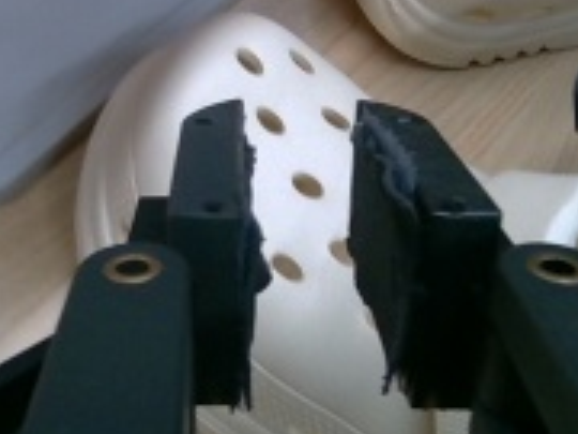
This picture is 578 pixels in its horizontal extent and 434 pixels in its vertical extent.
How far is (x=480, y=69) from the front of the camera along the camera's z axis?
1.107ft

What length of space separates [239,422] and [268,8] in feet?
0.588

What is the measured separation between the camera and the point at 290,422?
194 millimetres

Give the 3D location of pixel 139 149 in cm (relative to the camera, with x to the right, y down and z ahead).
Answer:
(-4.2, -1.9, 19.3)

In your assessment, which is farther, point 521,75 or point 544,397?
point 521,75

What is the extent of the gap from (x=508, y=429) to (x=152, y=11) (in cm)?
23.1

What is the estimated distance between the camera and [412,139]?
0.095 metres

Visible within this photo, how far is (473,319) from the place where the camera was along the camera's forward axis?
84 millimetres

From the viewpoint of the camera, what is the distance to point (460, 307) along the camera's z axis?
83mm

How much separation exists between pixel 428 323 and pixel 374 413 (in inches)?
4.10

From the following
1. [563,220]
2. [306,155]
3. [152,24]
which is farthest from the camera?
[152,24]

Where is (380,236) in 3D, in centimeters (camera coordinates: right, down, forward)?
(1.2, 0.2, 9.4)

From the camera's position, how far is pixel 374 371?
0.598 feet

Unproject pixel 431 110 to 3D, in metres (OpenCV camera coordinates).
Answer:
(0.063, -0.048, 0.315)

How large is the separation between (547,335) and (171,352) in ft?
0.111

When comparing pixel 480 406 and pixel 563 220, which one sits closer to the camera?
pixel 480 406

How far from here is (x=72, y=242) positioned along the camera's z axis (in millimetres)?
232

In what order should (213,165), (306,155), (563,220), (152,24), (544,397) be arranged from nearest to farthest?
(544,397)
(213,165)
(563,220)
(306,155)
(152,24)

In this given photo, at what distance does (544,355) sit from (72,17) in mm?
235

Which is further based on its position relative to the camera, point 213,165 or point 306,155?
point 306,155

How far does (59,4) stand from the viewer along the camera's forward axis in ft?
0.840

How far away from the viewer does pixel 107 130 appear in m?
0.207

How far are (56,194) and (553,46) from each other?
25.6cm
